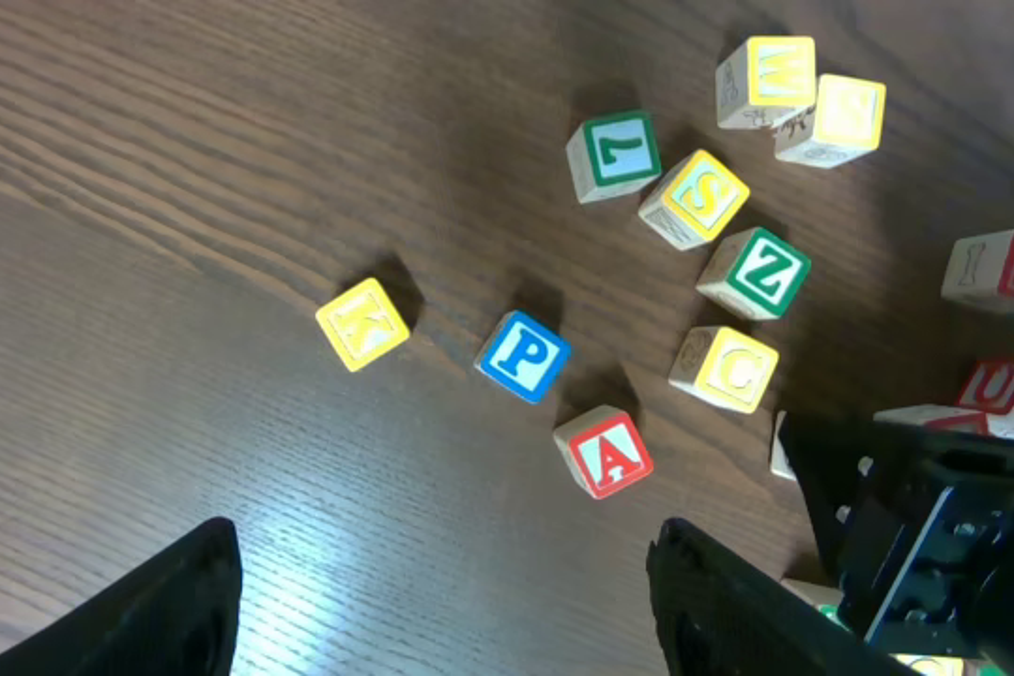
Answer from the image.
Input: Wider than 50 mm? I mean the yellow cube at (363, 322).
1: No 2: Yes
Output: 1: No
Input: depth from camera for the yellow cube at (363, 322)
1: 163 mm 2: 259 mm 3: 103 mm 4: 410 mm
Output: 2: 259 mm
